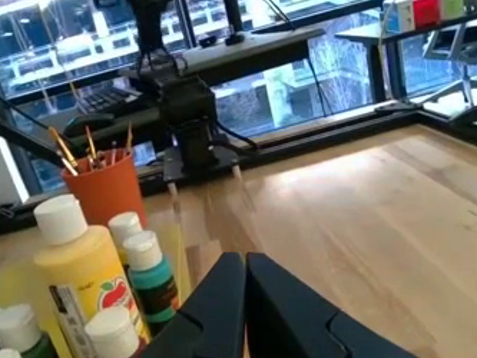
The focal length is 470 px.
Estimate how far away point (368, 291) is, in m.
0.392
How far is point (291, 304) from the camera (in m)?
0.076
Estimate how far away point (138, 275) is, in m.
0.357
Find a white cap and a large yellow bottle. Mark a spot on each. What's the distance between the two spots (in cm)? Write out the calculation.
White cap: pixel (60, 222), depth ≈ 27.2 cm
Large yellow bottle: pixel (76, 261), depth ≈ 27.2 cm
Gap across the image ≈ 2.4 cm
Depth gap = 27.2 - 27.2 = 0.0 cm
Straight-line distance = √(gap across the image² + depth gap²) = √(2.4² + 0.0²) = 2.4 cm
